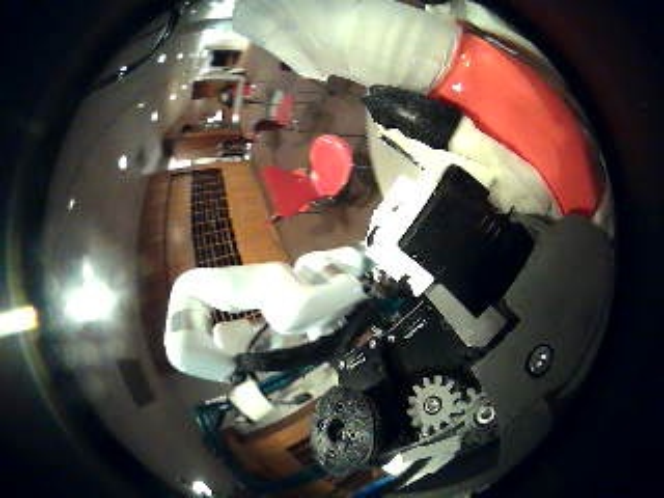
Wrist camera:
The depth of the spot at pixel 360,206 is 152.0 centimetres.
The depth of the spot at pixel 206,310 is 22.5 centimetres.
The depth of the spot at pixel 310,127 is 184.4 centimetres.
